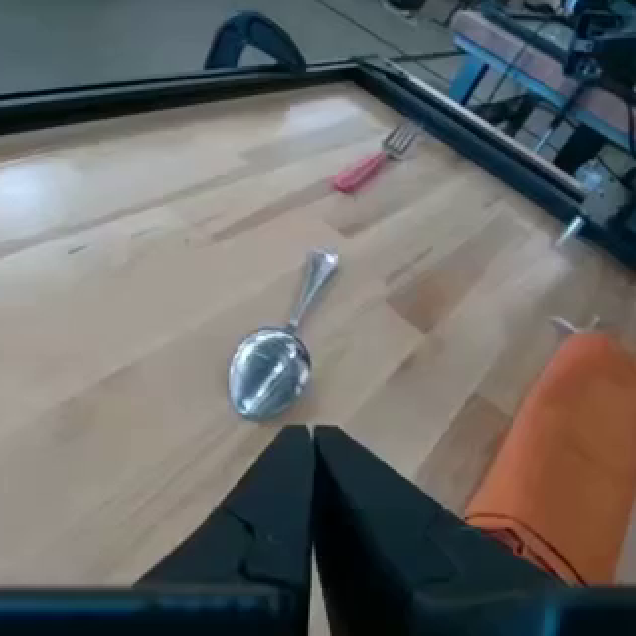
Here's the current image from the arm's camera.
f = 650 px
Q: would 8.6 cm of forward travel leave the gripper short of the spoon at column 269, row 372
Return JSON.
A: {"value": true}
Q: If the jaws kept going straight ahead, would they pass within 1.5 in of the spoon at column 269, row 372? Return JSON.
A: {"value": false}
